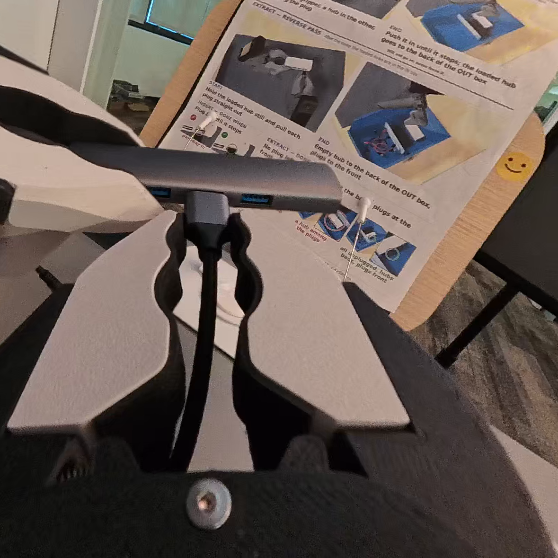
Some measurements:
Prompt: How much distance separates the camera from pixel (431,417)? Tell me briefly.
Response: Maybe 73 millimetres.

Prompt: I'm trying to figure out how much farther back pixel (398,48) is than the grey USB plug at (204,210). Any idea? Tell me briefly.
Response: The gap is 224 millimetres.

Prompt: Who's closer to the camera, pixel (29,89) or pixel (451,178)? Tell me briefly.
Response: Pixel (29,89) is closest.

